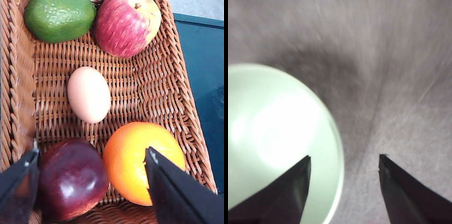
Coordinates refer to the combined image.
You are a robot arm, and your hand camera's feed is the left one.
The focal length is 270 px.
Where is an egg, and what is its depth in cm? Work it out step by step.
Position in the image: (89, 94)
Endpoints: (83, 67), (95, 123)
Size in pixels = sqrt((95 - 83)^2 + (123 - 67)^2) = 57 px
True size: about 5.9 cm
Distance from the camera = focal length * true size / size in pixels = 270 * 5.9 / 57 = 27.9 cm
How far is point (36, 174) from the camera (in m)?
0.117
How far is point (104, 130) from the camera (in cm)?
30.3
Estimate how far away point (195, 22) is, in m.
0.428
